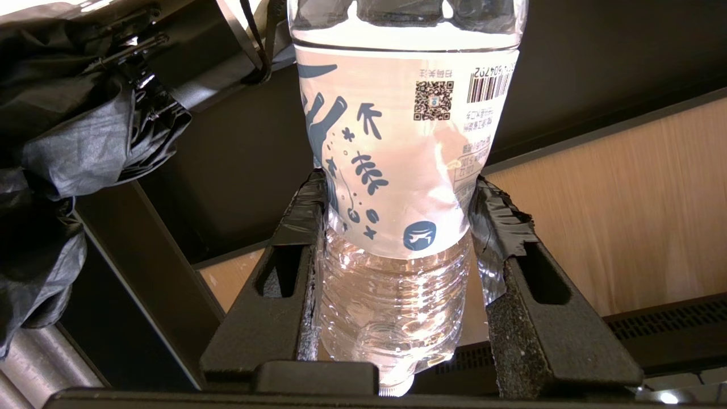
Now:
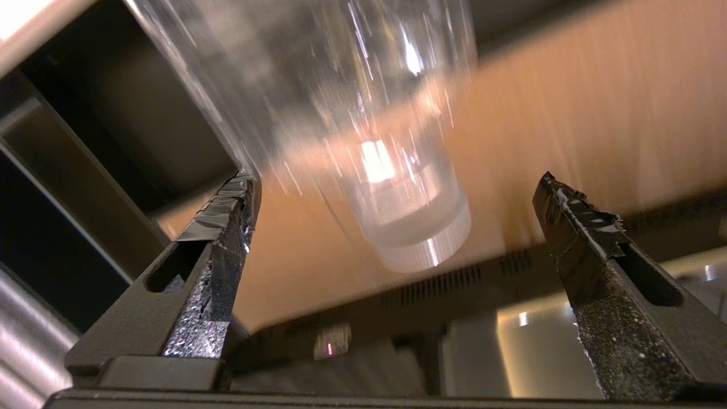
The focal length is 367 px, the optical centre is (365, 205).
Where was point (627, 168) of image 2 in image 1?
[657, 264]
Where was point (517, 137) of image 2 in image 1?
[557, 226]
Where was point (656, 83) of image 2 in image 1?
[688, 191]
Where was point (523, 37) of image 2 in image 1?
[570, 140]
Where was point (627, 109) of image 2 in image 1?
[660, 211]
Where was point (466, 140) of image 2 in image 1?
hidden
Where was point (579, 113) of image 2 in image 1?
[615, 210]
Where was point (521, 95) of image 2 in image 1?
[563, 189]
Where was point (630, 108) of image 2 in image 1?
[663, 210]
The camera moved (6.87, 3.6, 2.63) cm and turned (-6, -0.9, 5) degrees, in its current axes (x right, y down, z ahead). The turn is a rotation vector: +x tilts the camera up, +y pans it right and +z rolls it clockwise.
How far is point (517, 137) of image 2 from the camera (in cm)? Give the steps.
Same point in image 1: (557, 226)
Lens distortion: small
Without the rotation = (557, 226) rotated by (6, 0.9, -5) degrees = (564, 170)
Shift in x = 564 - 517 = 47 px
Pixels from centre = 564 - 365 = 199 px
Depth = (focal length * move right - pixels from centre * move ahead) / shift = (367 * 6.87 - 199 * 2.63) / 47 = (2521.29 - 523.37) / 47 = 1997.92 / 47 = 42.5 cm
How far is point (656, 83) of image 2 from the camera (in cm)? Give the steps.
Same point in image 1: (688, 191)
Lens distortion: small
Without the rotation = (688, 191) rotated by (6, 0.9, -5) degrees = (699, 122)
Shift in x = 699 - 656 = 43 px
Pixels from centre = 699 - 365 = 334 px
Depth = (focal length * move right - pixels from centre * move ahead) / shift = (367 * 6.87 - 334 * 2.63) / 43 = (2521.29 - 878.42) / 43 = 1642.87 / 43 = 38.2 cm
